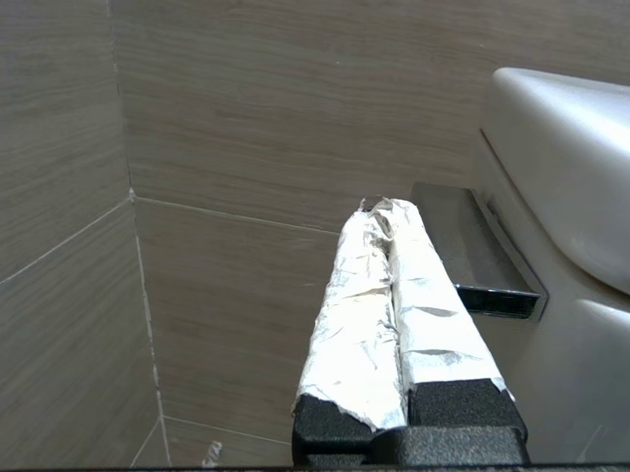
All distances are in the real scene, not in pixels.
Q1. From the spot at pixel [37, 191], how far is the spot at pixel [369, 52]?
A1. Approx. 338 mm.

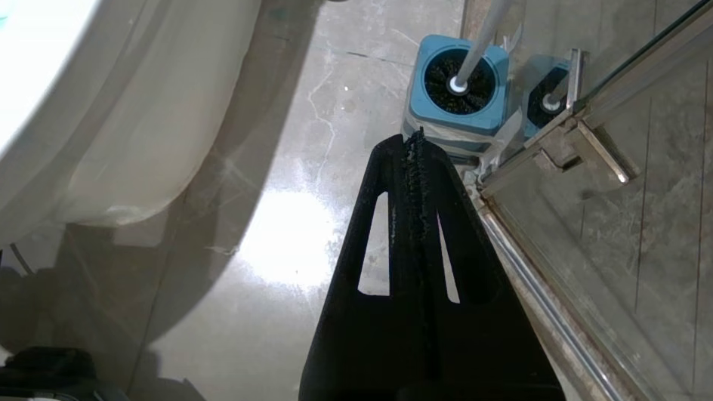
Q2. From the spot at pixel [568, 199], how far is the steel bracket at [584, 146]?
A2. Approx. 100 mm.

